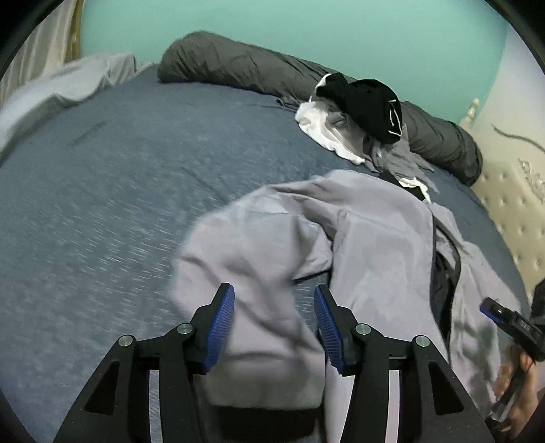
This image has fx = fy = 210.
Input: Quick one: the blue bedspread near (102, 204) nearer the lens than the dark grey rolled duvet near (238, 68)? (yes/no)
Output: Yes.
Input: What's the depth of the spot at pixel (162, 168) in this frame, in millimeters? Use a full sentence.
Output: Measured from the camera, the spot at pixel (162, 168) is 308 mm away.
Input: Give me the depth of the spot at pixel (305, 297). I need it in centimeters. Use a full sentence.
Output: The spot at pixel (305, 297) appears at a camera distance of 23.6 cm.
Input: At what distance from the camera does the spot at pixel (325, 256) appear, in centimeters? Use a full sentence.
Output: The distance from the camera to the spot at pixel (325, 256) is 24.8 cm.
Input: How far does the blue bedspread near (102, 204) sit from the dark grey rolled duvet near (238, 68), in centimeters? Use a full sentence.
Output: Measured point to point, the dark grey rolled duvet near (238, 68) and the blue bedspread near (102, 204) are 72.7 cm apart.
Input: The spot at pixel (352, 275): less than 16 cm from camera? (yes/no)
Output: No.
